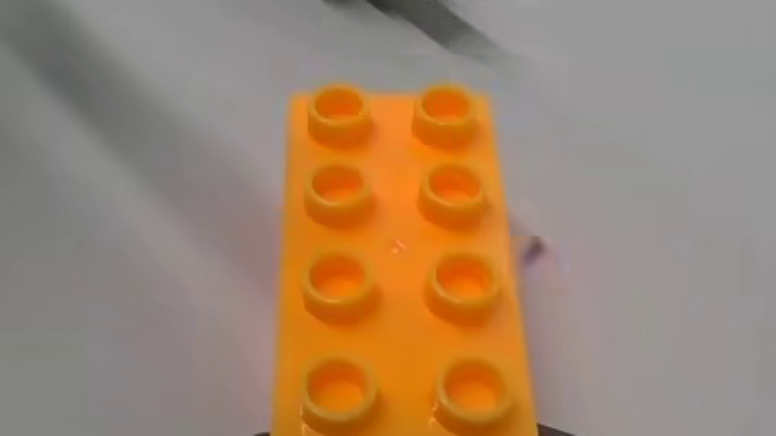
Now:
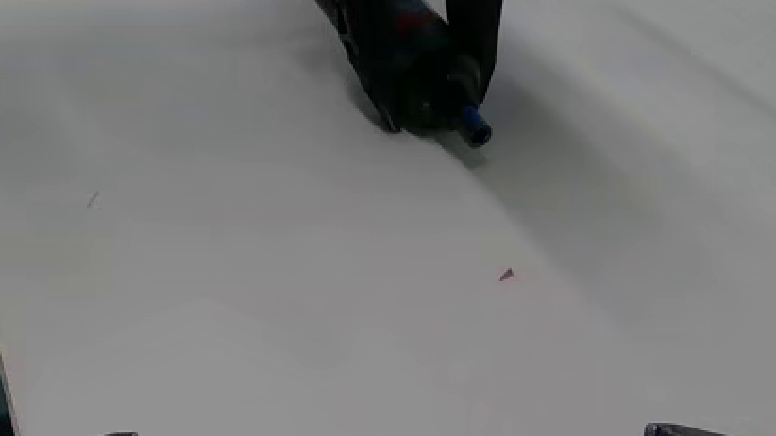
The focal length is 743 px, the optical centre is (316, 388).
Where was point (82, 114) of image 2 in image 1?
out of view
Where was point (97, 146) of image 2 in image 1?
out of view
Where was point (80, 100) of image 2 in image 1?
out of view
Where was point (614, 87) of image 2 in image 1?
out of view
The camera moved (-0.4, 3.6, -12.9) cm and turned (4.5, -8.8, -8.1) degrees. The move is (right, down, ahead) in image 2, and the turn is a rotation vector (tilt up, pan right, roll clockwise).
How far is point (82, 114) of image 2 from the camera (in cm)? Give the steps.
In image 1: out of view, so can't triangulate
Estimated depth ≈ 29.8 cm
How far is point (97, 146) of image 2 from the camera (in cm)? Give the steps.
In image 1: out of view, so can't triangulate
Estimated depth ≈ 28.7 cm
